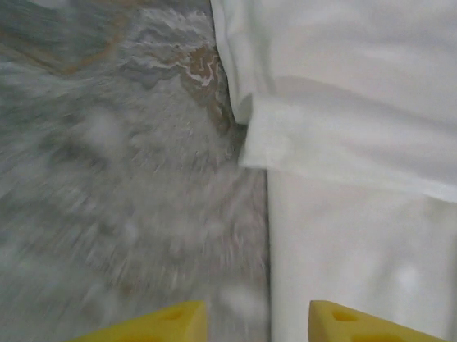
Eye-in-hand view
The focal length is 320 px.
- end effector tip to the white t-shirt at pixel (380, 164) distance: 14.1 cm
